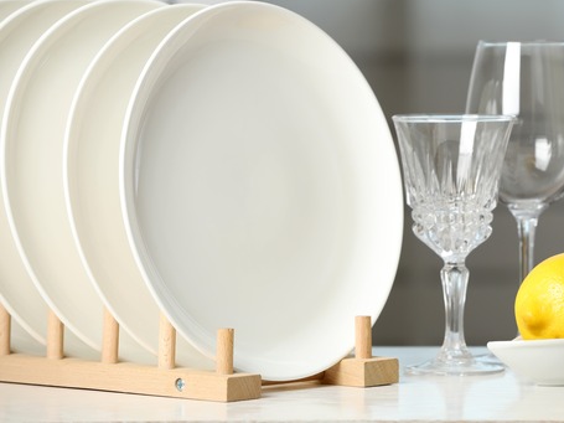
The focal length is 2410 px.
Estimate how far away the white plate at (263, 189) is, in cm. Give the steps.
Opposite edges: (265, 3), (265, 380)
Actual size ≈ 24.4 cm
Size in the image = 380 - 3 = 377 px
Depth = focal length * actual size / size in the image = 2410 * 24.4 / 377 = 156.0 cm
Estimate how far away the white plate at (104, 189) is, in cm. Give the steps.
Opposite edges: (191, 3), (145, 349)
Actual size ≈ 22.1 cm
Size in the image = sqrt((191 - 145)^2 + (349 - 3)^2) = 349 px
Depth = focal length * actual size / size in the image = 2410 * 22.1 / 349 = 152.6 cm
